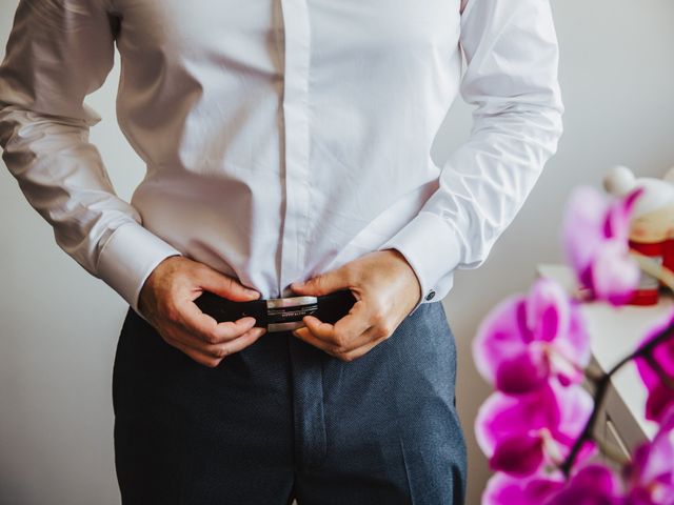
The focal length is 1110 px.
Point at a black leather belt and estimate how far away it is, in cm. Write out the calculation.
Position in the image: (278, 308)
Opposite edges: (200, 308), (350, 308)
Apparent size = 350 - 200 = 150 px
True size ≈ 16.0 cm
Distance from the camera = focal length × true size / apparent size = 1110 × 16.0 / 150 = 118.4 cm
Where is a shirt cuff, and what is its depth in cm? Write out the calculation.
Position in the image: (428, 250)
Opposite edges: (423, 210), (431, 299)
Apparent size = √((431 - 423)² + (299 - 210)²) = 89 px
True size ≈ 9.6 cm
Distance from the camera = focal length × true size / apparent size = 1110 × 9.6 / 89 = 119.7 cm
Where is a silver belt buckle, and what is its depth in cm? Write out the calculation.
Position in the image: (289, 312)
Opposite edges: (266, 320), (317, 302)
Apparent size = √((317 - 266)² + (320 - 302)²) = 54 px
True size ≈ 5.7 cm
Distance from the camera = focal length × true size / apparent size = 1110 × 5.7 / 54 = 117.2 cm
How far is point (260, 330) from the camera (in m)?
1.197
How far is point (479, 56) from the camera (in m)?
1.229
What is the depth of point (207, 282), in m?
1.220
